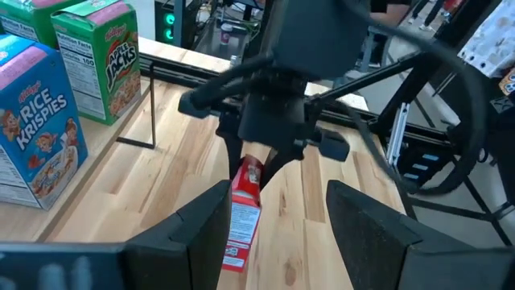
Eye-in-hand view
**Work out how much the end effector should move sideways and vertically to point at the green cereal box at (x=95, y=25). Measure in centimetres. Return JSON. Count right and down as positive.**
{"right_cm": -16.2, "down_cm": -8.0}

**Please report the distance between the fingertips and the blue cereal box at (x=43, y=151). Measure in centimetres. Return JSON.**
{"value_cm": 20.9}

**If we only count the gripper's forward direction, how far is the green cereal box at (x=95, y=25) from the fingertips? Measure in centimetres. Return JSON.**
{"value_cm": 16.6}

